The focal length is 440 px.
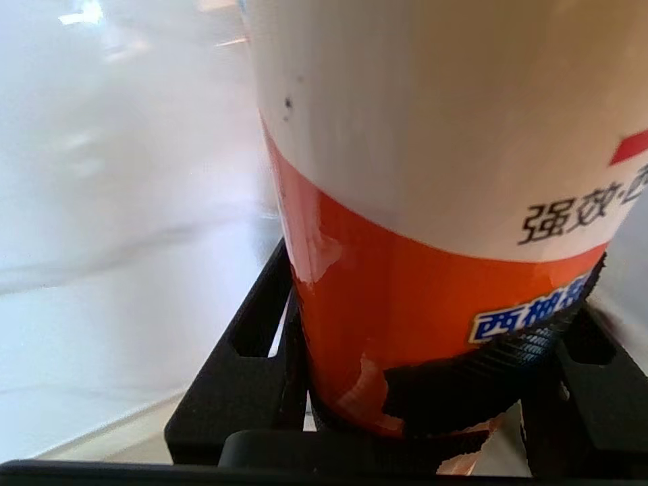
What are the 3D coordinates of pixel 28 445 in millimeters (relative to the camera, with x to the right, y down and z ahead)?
(-326, 225, 514)

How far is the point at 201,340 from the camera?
50.5 cm

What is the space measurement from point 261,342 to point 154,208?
0.342 metres

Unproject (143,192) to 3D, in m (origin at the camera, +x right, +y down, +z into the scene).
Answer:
(-0.153, -0.044, 0.392)

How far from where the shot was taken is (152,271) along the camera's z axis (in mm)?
439

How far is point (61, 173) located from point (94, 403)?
0.277 meters

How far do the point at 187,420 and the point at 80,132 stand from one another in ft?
1.116

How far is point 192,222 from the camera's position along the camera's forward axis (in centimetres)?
42.2

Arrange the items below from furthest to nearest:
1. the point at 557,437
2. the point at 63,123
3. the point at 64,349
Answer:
the point at 64,349
the point at 63,123
the point at 557,437

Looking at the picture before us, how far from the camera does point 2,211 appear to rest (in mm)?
370

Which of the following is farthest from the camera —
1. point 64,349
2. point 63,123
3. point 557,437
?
point 64,349

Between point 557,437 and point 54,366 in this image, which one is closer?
point 557,437

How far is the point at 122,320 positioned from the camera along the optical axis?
46.1cm

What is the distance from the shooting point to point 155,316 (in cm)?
46.9

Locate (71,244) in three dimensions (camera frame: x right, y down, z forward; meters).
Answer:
(-0.217, 0.001, 0.402)

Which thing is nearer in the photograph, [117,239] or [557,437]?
[557,437]

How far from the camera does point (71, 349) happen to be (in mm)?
462

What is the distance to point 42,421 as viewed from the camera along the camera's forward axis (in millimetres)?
501

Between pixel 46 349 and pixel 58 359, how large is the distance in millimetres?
17

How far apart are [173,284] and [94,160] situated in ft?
0.468

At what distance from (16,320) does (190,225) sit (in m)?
0.180

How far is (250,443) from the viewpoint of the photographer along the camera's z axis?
6.7 centimetres
